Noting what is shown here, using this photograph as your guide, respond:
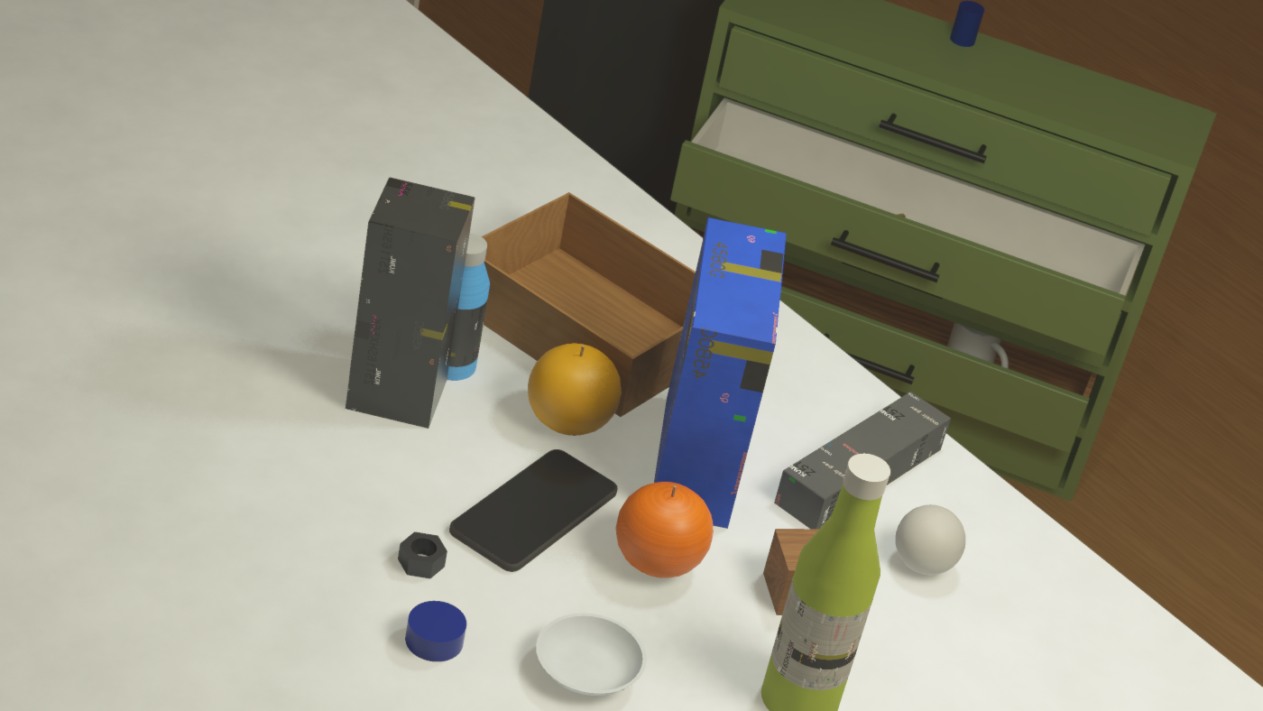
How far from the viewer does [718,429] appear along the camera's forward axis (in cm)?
187.8

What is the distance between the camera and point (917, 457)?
2036 mm

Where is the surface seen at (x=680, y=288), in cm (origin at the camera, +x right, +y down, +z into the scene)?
(4.4, -6.0, 212.4)

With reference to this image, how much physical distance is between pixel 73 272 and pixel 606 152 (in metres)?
1.489

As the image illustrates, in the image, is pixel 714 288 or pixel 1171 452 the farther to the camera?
pixel 1171 452

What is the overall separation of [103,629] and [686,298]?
0.635 metres

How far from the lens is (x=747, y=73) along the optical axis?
3.214m

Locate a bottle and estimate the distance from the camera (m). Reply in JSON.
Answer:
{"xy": [829, 598], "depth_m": 1.698}

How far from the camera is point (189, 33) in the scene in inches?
94.50

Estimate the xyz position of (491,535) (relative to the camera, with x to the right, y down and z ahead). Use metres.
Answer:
(-0.110, 0.142, 1.873)

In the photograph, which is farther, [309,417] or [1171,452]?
[1171,452]

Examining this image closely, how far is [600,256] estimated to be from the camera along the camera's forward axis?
7.140ft

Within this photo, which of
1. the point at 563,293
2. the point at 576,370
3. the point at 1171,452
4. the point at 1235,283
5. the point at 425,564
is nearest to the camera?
the point at 425,564

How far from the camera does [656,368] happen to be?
203.6cm

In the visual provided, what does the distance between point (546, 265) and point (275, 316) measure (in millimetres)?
265

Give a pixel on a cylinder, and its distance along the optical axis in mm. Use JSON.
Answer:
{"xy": [436, 631], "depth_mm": 1761}

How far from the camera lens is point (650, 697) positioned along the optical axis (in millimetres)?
1774

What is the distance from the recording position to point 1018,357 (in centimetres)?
342.6

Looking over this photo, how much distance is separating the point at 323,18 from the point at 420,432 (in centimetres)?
66.3
